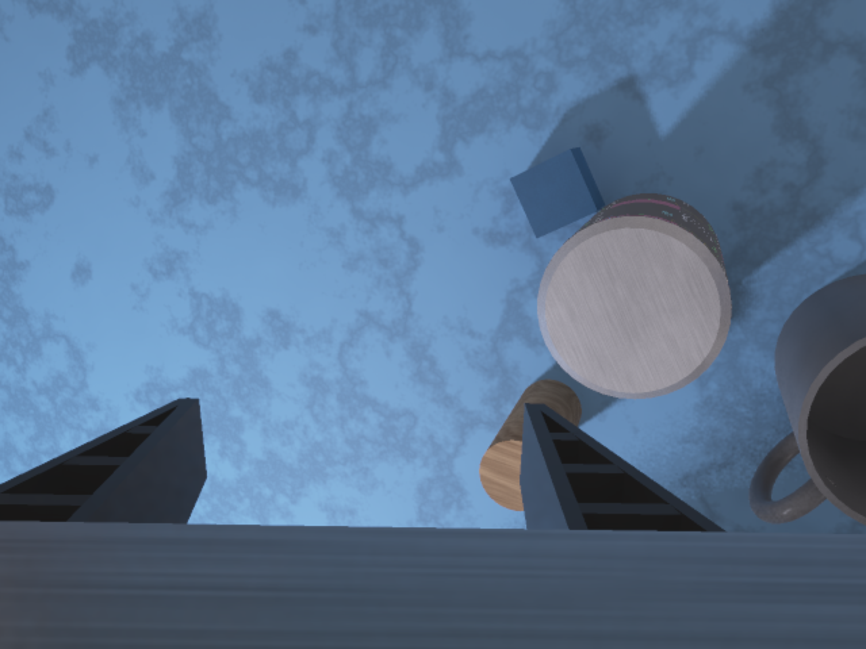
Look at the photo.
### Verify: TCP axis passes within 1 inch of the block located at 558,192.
no

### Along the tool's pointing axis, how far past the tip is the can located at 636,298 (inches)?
Looks like 6.7 inches.

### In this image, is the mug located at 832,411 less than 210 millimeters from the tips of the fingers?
no

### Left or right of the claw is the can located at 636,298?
For the can located at 636,298, it's right.

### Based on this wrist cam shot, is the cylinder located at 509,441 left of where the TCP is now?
no

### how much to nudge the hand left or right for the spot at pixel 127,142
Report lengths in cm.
Should be 18.6 centimeters to the left.

